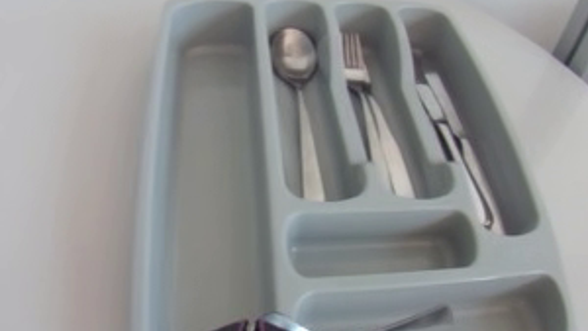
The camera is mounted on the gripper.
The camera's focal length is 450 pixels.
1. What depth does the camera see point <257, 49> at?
35.5 cm
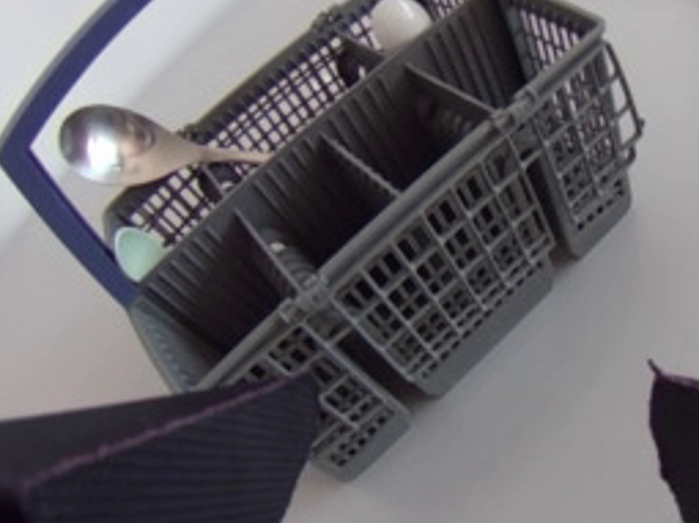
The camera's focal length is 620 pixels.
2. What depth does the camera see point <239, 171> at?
33.3 cm
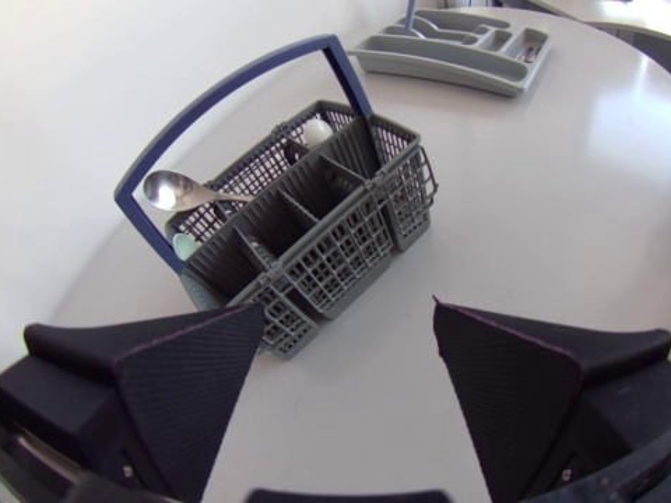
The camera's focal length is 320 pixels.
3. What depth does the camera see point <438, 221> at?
32.9 cm
